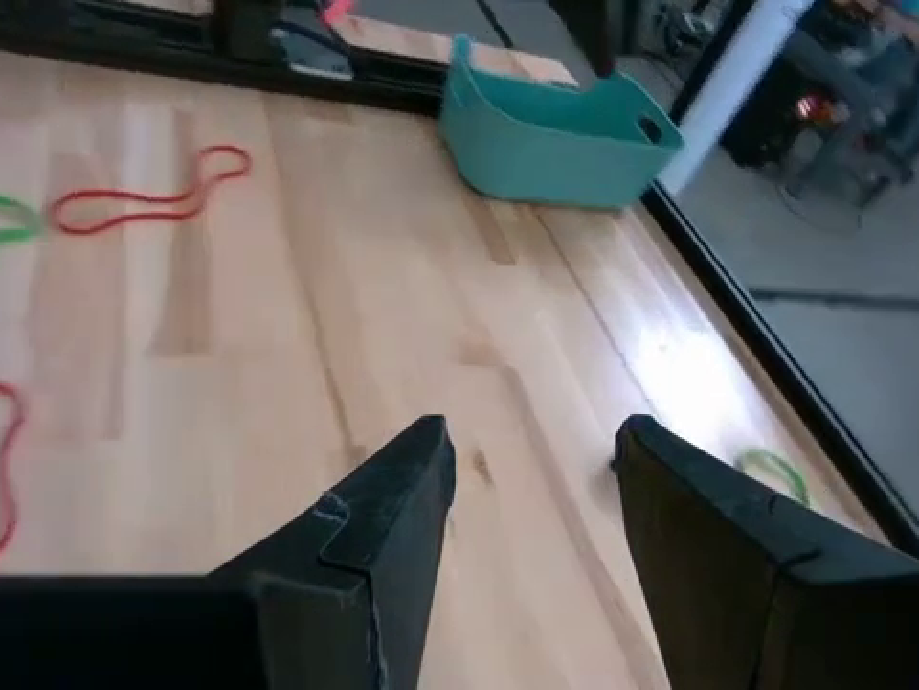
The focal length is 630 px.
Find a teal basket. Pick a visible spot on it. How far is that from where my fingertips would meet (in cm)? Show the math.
Where the fingertips would meet: pixel (544, 446), depth ~ 10.9 cm
Teal basket: pixel (554, 144), depth ~ 48.6 cm
Ahead = object depth - fingertip depth = 48.6 - 10.9 = 37.7 cm
Right of the fingertips ~ 4.4 cm
Down from the fingertips ~ -17.0 cm
Distance = sqrt(ahead**2 + right**2 + down**2) = sqrt(37.7**2 + 4.4**2 + (-17.0)**2) = 41.6 cm
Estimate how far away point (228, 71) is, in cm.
49.5
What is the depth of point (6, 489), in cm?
25.2
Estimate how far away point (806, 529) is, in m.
0.067
